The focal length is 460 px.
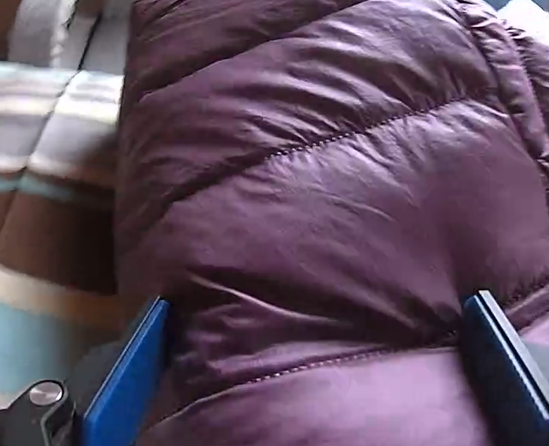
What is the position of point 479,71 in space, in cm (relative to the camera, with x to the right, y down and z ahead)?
(7.4, -5.4, 14.9)

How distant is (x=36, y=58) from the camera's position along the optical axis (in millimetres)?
456

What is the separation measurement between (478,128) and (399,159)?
0.032m

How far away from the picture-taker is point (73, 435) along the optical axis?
0.072m

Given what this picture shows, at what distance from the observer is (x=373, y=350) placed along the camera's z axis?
111 mm

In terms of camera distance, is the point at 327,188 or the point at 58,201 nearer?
the point at 327,188

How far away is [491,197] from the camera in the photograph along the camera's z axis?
0.128 meters

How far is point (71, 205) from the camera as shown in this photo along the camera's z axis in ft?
0.698

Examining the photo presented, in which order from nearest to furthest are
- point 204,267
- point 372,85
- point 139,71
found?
point 204,267, point 372,85, point 139,71

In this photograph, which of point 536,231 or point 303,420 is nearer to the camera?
point 303,420

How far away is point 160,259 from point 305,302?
0.139 feet

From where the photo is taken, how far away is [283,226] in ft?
0.403

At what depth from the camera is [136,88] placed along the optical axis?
0.181m

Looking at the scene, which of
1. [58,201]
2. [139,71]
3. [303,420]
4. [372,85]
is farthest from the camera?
[58,201]

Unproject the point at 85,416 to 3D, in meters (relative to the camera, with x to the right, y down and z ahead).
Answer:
(-0.035, 0.036, 0.074)

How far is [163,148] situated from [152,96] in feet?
0.103

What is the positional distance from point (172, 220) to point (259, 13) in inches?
4.04

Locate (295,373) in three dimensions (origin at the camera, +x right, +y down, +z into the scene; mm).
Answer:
(4, 35, 104)

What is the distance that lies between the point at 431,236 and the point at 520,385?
52 millimetres

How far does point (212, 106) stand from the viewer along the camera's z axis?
0.502ft

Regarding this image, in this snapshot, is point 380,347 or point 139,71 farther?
point 139,71

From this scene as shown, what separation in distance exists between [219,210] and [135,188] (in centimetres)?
4.0

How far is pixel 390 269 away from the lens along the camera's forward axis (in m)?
0.118
